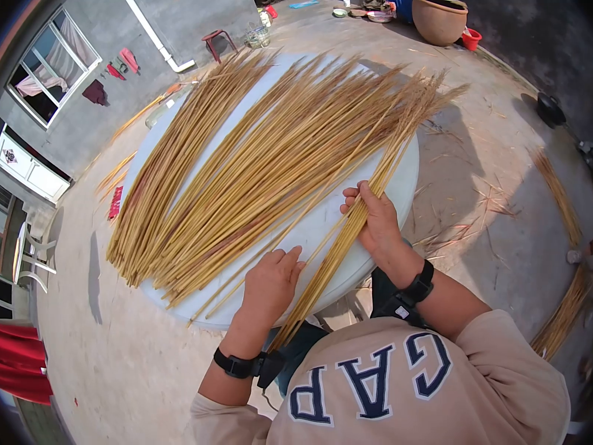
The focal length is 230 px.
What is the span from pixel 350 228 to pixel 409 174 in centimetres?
17.9

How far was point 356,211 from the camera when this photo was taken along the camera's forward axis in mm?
369

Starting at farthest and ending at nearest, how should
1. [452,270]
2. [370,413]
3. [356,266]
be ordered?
[452,270], [356,266], [370,413]

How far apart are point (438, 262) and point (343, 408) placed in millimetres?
920

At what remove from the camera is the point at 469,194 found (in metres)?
1.030

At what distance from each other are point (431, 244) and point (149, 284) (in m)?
1.135

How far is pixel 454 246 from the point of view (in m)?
0.954

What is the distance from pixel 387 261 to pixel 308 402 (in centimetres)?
23.8

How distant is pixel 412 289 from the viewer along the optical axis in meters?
0.310

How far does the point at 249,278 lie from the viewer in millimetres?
315

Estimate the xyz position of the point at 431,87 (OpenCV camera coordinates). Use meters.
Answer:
(0.300, -0.300, 0.375)

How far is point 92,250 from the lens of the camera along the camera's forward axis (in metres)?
1.463

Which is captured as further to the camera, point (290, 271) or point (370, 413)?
point (290, 271)

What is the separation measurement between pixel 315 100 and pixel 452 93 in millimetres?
401

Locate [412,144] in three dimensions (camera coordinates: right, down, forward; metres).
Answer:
(0.251, -0.169, 0.427)

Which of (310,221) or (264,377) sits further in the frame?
(310,221)

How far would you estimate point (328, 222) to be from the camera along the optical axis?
0.413 meters

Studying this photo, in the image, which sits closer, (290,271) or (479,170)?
(290,271)

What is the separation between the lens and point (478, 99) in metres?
1.299

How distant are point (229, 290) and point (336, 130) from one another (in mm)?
390

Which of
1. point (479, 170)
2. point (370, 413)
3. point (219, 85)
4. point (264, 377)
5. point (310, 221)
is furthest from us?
point (479, 170)

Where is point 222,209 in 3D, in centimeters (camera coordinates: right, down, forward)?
(-15.0, -2.6, 44.6)

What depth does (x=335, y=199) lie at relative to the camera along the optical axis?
0.423 m
